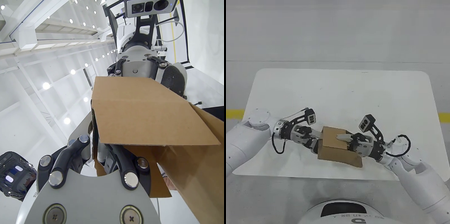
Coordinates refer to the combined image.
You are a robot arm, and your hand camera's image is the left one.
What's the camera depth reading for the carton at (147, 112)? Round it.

9 centimetres.

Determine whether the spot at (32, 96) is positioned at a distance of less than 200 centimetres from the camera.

No.

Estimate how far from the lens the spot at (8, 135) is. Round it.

255 centimetres.

